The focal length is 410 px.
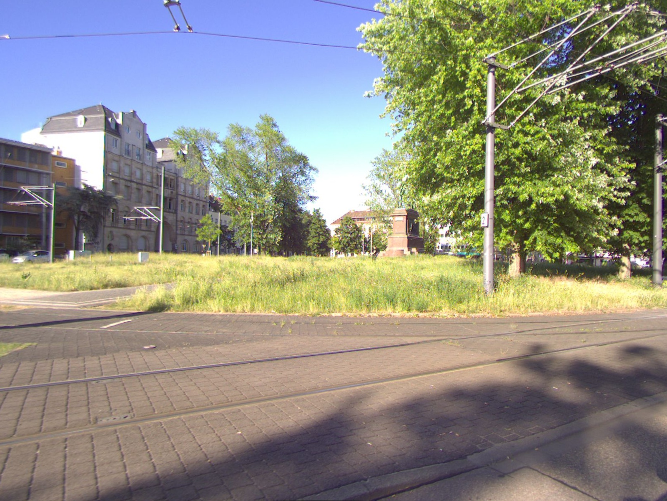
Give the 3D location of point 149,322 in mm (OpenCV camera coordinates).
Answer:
(-3591, 1342, 7853)

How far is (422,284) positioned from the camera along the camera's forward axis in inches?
472

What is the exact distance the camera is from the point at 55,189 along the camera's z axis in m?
57.4

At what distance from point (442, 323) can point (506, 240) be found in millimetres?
10715

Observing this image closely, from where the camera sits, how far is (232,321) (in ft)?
26.5

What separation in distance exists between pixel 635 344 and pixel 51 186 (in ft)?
223

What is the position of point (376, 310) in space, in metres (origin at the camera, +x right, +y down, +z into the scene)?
(1.04, 1.41, 10.01)

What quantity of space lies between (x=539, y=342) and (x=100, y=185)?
67471 mm

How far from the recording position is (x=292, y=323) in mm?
8106

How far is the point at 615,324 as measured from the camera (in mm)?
9159

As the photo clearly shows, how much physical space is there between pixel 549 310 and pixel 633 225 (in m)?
15.0

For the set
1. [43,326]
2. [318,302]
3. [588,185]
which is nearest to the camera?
[43,326]

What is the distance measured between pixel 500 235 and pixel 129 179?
6993cm

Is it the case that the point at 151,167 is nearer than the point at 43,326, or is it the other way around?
the point at 43,326

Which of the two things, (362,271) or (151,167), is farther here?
(151,167)

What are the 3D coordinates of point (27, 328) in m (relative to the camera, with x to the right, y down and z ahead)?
(-5.16, 1.26, 6.75)

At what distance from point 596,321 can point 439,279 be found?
3.95 metres

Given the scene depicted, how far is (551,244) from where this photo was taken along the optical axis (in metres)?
16.1

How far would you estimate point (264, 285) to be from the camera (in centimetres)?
1103

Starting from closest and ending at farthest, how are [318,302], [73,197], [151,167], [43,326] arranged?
[43,326] → [318,302] → [73,197] → [151,167]

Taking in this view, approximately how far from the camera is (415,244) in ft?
163

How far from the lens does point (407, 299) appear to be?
35.3ft

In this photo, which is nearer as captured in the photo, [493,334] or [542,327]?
[493,334]
